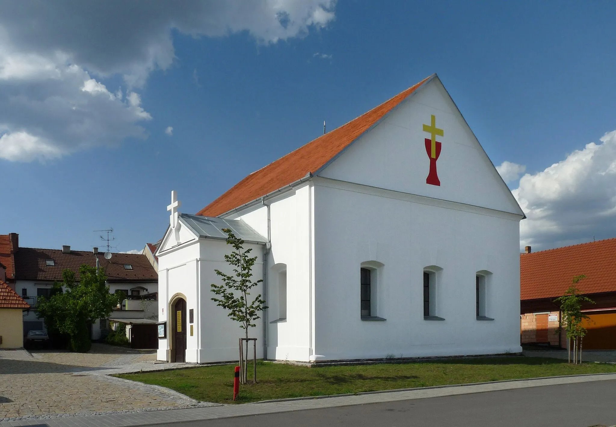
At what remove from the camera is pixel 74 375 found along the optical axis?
16.3 meters

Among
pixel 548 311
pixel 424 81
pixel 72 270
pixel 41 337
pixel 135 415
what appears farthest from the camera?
pixel 72 270

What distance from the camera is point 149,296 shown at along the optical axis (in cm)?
4597

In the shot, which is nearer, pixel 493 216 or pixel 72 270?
pixel 493 216

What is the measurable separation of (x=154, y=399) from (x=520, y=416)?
23.6 ft

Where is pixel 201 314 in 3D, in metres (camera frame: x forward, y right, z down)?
(19.09, -3.60, 3.42)

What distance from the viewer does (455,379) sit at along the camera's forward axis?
50.2 feet

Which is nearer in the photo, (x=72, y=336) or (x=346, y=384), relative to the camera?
(x=346, y=384)

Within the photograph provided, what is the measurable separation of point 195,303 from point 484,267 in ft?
38.6

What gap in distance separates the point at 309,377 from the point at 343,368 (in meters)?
2.12

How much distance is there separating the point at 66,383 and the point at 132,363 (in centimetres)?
676

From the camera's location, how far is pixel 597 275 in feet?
90.4

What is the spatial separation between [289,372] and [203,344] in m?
4.20

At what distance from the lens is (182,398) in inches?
465

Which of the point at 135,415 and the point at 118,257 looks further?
the point at 118,257

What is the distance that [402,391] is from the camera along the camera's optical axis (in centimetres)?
1342

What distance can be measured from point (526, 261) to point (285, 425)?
1113 inches

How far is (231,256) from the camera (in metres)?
15.0

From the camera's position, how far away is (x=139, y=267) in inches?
2042

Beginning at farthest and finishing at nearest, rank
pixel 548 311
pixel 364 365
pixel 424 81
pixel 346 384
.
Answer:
pixel 548 311
pixel 424 81
pixel 364 365
pixel 346 384

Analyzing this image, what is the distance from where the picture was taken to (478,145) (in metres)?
23.5

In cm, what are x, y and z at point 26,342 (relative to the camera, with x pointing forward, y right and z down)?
(3541, -1776, 812)

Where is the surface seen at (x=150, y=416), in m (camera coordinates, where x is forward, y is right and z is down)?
(9.93, -2.78, 3.58)
